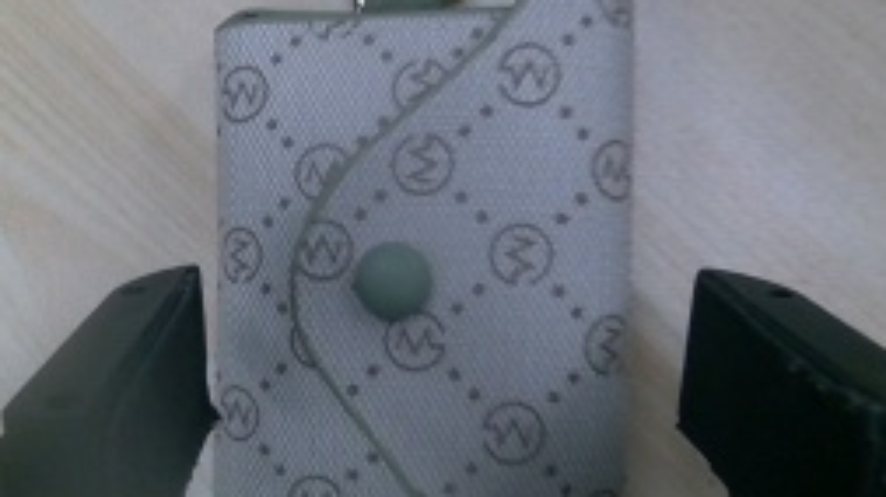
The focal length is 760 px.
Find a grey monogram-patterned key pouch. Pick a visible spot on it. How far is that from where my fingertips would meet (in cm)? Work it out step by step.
Where the fingertips would meet: at (437, 313), depth ≈ 11.2 cm
Grey monogram-patterned key pouch: at (425, 127), depth ≈ 10.3 cm
Forward = object depth - fingertip depth = 10.3 - 11.2 = -0.9 cm
Right of the fingertips ≈ -0.2 cm
Down from the fingertips ≈ -2.6 cm
Distance = √(forward² + right² + down²) = √((-0.9)² + (-0.2)² + (-2.6)²) = 2.8 cm
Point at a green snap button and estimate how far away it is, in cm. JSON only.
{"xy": [390, 285], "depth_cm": 10.3}
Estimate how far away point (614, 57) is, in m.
0.105
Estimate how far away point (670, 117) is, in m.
0.124
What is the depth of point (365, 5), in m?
0.121
